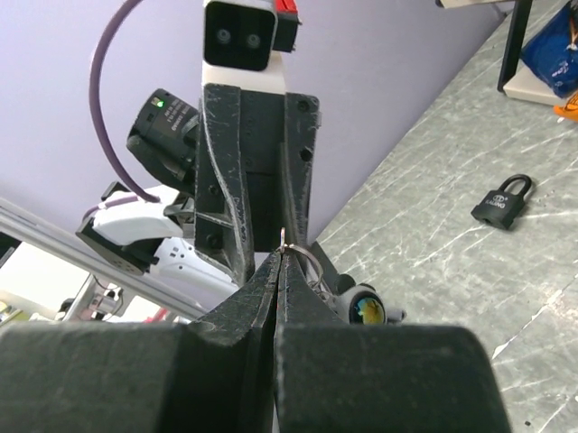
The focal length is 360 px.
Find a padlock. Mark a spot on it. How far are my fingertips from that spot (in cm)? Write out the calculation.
Where the fingertips would meet: pixel (282, 258), depth ≈ 14.9 cm
Padlock: pixel (502, 203), depth ≈ 50.2 cm
Ahead = object depth - fingertip depth = 50.2 - 14.9 = 35.3 cm
Right of the fingertips ≈ 30.0 cm
Down from the fingertips ≈ -3.4 cm
Straight-line distance = √(ahead² + right² + down²) = √(35.3² + 30.0² + (-3.4)²) = 46.5 cm
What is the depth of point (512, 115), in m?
0.61
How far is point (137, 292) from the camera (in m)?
0.83
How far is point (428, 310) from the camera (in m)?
0.53
